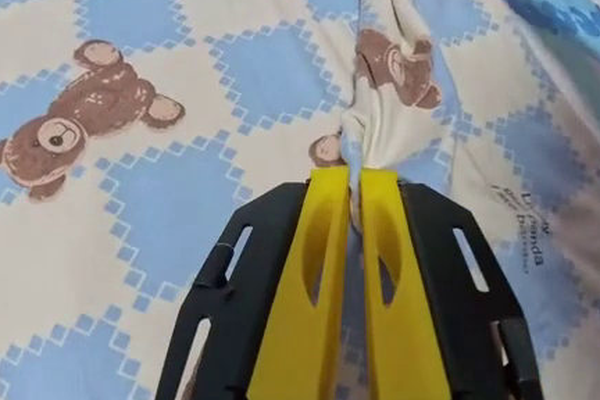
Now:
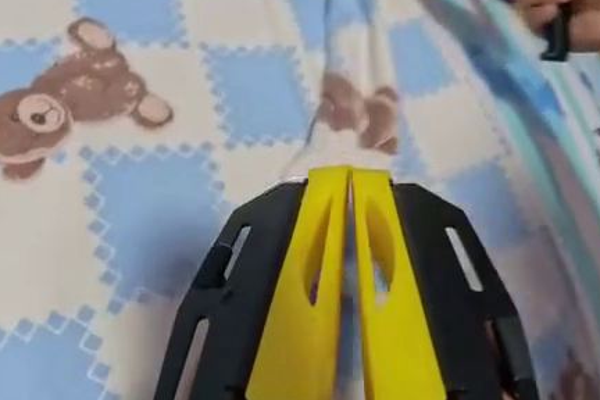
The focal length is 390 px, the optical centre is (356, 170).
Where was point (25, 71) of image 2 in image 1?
[41, 100]
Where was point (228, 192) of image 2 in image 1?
[247, 177]
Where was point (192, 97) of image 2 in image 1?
[202, 91]
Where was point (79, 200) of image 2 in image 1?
[100, 208]
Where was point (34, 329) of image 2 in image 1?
[66, 333]
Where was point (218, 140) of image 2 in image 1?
[233, 127]
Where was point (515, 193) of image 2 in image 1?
[568, 137]
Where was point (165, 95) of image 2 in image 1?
[175, 93]
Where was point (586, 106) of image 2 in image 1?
out of view
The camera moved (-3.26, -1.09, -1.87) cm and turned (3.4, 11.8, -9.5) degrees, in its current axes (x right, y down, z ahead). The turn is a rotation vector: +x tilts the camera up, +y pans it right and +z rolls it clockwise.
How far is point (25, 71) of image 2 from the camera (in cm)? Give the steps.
Match in image 1: (41, 100)
Lens distortion: too large to triangulate
Estimated depth ≈ 17.2 cm
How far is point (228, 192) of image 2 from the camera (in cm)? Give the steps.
Match in image 1: (247, 177)
Lens distortion: small
With the camera's turn undone = (247, 177) rotated by (-3.4, -11.8, 9.5) degrees = (152, 175)
Parallax in x = 152 − 228 = -76 px
Pixels from centre = 152 − 356 = -204 px
Depth = (focal length × move right − pixels from centre × move ahead) ÷ parallax = (390 × (-3.26) − (-204) × (-1.87)) ÷ (-76) = (-1271.4 − 381.48) ÷ (-76) = -1652.88 ÷ (-76) = 21.7 cm
